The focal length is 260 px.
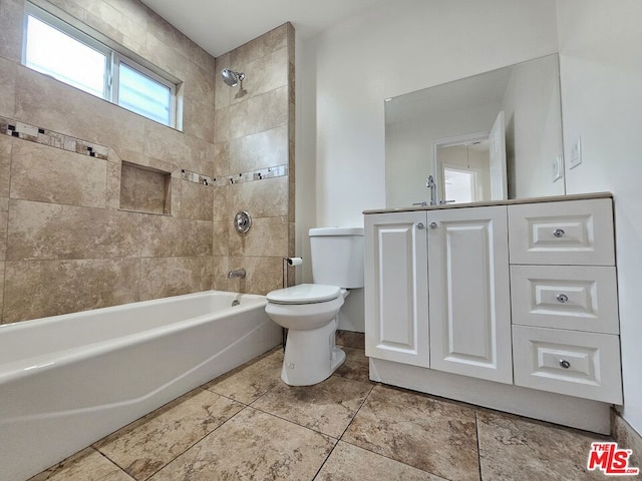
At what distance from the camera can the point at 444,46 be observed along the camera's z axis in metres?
1.63

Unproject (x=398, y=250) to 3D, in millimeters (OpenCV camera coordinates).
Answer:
(372, 46, 1250)

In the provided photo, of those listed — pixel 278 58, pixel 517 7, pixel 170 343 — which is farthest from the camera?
pixel 278 58

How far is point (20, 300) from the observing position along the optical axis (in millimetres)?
1284

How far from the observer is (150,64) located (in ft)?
6.14

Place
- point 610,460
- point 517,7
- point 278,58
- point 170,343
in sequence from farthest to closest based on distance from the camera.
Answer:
point 278,58 → point 517,7 → point 170,343 → point 610,460

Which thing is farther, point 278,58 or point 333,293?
point 278,58

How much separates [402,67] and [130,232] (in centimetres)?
211

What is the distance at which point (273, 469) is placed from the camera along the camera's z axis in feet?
2.67

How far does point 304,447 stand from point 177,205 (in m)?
1.80

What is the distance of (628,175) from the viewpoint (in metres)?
0.82

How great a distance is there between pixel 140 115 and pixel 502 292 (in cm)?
233

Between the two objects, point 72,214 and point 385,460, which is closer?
point 385,460

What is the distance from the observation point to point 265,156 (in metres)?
2.03

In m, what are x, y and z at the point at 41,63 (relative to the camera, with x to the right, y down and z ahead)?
(-1.53, -0.97, 1.43)

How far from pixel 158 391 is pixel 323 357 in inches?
30.0

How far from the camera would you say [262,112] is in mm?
2062

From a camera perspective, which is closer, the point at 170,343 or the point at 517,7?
the point at 170,343

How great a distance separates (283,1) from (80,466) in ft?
8.55

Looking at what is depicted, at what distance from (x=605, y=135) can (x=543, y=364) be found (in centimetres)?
87

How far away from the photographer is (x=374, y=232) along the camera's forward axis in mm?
1307

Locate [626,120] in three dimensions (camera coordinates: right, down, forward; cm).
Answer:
(97, -38, 83)

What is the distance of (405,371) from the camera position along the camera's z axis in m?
1.27
